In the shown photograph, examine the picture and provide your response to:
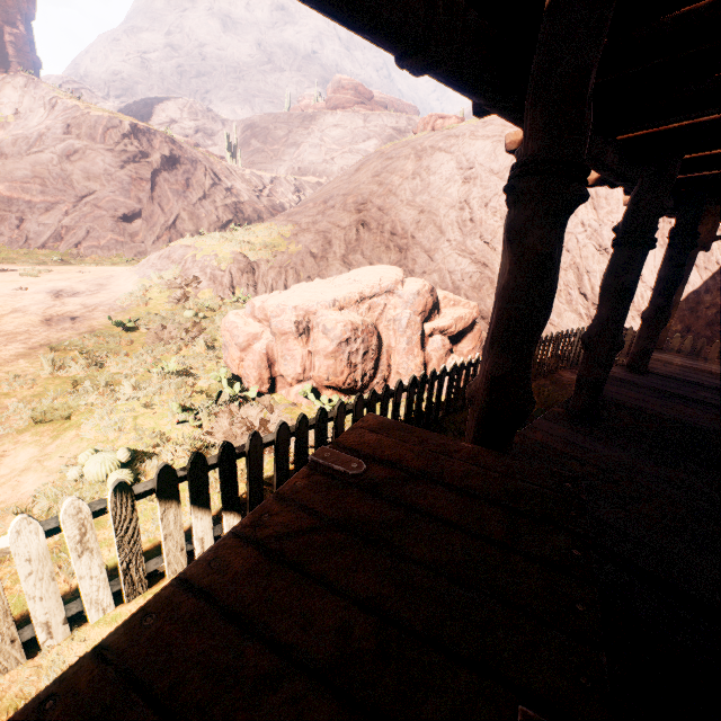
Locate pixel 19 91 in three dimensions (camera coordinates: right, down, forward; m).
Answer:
(-26.37, -20.79, 27.89)

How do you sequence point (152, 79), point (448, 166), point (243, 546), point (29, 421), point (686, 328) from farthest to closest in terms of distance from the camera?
point (152, 79), point (448, 166), point (686, 328), point (29, 421), point (243, 546)

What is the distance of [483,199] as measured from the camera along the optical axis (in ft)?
43.8

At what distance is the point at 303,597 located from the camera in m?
0.89

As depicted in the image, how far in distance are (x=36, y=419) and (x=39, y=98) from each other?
37050 millimetres

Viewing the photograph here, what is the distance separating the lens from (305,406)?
19.1ft

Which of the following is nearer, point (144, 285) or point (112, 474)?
point (112, 474)

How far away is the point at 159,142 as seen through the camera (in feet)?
93.9

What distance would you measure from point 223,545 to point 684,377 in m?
7.23

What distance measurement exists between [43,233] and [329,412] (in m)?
27.7

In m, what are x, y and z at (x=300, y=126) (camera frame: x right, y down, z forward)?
(-8.88, -34.43, 53.09)

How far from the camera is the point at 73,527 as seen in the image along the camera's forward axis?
2240 mm

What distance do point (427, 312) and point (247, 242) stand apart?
11.1m

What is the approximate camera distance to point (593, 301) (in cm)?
1116

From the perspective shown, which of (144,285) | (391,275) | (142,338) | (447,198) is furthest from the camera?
(447,198)

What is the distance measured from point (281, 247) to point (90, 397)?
11096 millimetres

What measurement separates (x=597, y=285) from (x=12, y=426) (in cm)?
1405

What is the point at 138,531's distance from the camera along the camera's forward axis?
8.41ft

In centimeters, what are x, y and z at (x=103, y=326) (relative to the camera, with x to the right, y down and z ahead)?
(-656, -88, 919)

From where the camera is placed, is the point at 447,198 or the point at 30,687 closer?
the point at 30,687

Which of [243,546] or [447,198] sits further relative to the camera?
[447,198]

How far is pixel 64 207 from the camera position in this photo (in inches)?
906

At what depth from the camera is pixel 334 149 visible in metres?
50.2
